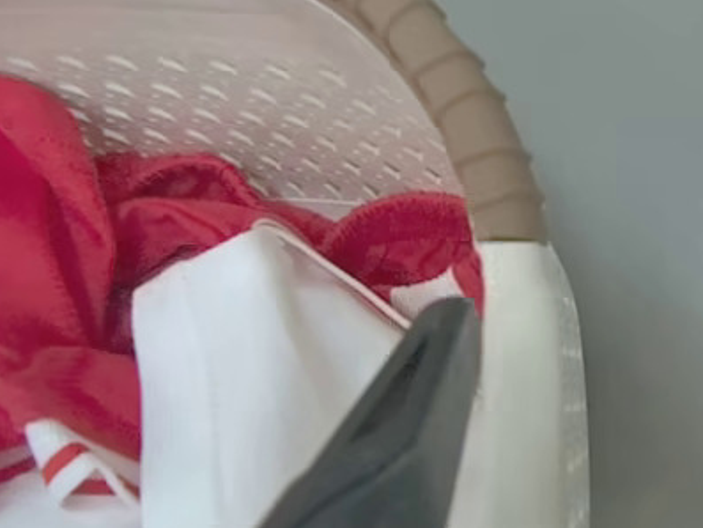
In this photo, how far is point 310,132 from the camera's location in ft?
0.71

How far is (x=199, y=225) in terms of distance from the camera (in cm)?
22.4

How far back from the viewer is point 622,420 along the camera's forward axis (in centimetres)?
22.0

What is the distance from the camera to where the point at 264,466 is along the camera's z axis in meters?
0.18

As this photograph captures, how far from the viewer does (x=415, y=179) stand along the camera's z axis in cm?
22.4

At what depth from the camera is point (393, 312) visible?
0.21 metres

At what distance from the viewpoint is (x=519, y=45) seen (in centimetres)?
24.3

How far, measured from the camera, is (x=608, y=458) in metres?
0.22

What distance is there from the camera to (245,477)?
185 mm
